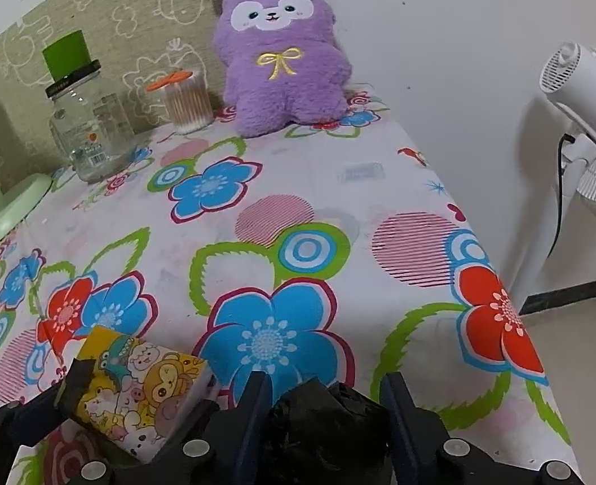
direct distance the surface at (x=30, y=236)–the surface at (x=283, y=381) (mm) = 372
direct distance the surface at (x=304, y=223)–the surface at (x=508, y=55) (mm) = 475
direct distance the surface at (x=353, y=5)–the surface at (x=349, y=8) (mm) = 7
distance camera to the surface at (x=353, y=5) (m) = 0.388
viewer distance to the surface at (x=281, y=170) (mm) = 286
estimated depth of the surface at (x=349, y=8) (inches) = 15.4
